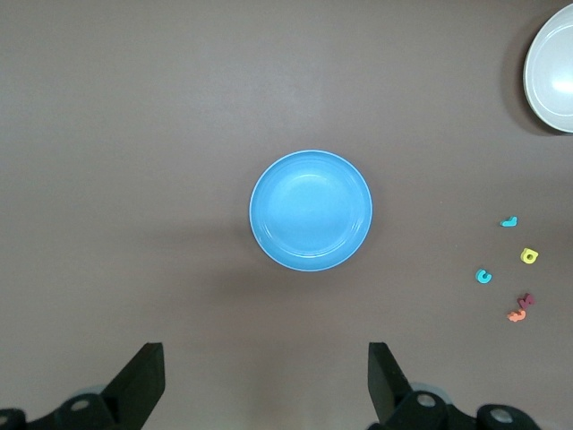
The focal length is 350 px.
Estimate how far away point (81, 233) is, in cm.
56.6
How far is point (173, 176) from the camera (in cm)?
55.7
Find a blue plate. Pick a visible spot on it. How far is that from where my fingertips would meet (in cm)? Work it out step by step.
Where the fingertips would meet: at (267, 350), depth: about 16.4 cm
Blue plate: at (311, 202), depth: about 57.2 cm
Forward = object depth - fingertip depth = 57.2 - 16.4 = 40.8 cm
Right of the fingertips: about 4.6 cm
Down from the fingertips: about -9.0 cm
Total distance = sqrt(forward^2 + right^2 + down^2) = sqrt(40.8^2 + 4.6^2 + (-9.0)^2) = 42.0 cm
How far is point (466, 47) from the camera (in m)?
0.546
